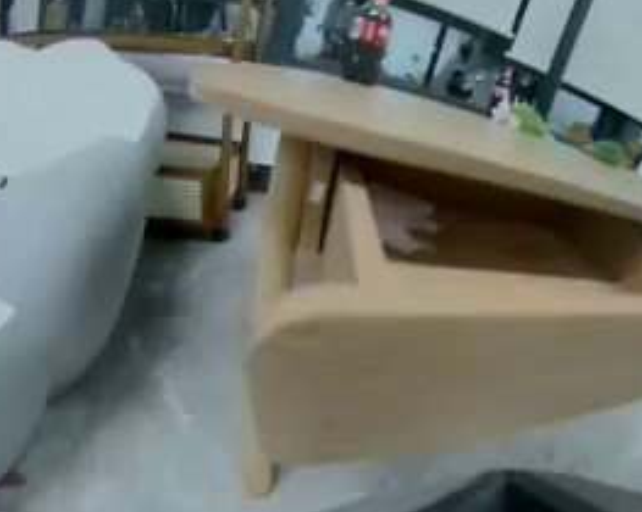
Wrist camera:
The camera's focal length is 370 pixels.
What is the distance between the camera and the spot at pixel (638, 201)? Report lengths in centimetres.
25.7 cm

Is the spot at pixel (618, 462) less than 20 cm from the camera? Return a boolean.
false

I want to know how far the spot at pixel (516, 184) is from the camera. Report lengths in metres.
0.232 m

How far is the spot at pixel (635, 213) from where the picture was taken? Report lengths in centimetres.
23.9 cm

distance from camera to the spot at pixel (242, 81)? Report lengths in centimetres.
31.9 cm

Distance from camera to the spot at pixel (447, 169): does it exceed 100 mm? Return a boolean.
true

